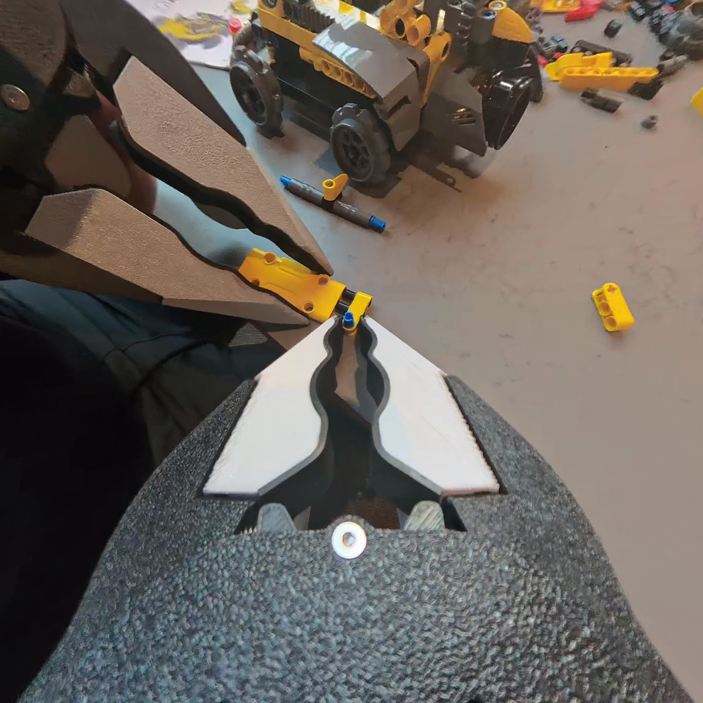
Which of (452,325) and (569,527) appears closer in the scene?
(569,527)

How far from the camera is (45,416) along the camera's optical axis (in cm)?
17.6

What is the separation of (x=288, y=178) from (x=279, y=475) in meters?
0.175

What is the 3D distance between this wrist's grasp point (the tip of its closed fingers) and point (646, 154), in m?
0.211

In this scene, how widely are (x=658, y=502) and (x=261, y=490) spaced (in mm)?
162

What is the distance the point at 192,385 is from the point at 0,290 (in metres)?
0.197

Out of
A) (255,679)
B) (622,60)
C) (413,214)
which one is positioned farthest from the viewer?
(622,60)

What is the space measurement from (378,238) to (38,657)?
0.278 meters

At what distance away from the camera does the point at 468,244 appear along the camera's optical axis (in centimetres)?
16.6

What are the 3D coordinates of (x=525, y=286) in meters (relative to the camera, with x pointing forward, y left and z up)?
(0.157, -0.093, 0.035)

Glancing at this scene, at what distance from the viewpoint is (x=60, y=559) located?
15.6 cm

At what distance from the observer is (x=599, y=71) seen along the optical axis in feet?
0.634

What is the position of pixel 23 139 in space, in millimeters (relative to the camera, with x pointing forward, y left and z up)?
(89, 99, 64)

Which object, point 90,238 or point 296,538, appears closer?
point 296,538

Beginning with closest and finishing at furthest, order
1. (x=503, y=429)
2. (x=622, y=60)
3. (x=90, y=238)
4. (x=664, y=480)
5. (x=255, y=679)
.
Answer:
(x=255, y=679), (x=503, y=429), (x=90, y=238), (x=664, y=480), (x=622, y=60)

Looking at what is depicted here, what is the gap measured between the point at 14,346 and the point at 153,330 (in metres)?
0.095

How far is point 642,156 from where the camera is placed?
0.588ft

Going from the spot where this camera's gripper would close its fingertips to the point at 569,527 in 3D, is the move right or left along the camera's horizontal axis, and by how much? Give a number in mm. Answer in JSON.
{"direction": "right", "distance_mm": 43}

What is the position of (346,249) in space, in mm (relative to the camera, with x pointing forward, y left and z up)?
(169, 3, 59)

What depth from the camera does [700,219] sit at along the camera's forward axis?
163mm

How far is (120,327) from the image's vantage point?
26.8cm

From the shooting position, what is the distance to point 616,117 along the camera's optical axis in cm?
19.0

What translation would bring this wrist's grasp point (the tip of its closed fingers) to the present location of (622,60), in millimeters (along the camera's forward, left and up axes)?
(43, -181, 179)

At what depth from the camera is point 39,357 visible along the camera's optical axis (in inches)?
7.93

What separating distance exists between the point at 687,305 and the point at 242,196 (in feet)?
0.718

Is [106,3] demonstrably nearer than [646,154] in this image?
Yes

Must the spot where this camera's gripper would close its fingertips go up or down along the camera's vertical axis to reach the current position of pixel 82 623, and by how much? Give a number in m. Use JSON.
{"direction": "down", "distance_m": 0.056}
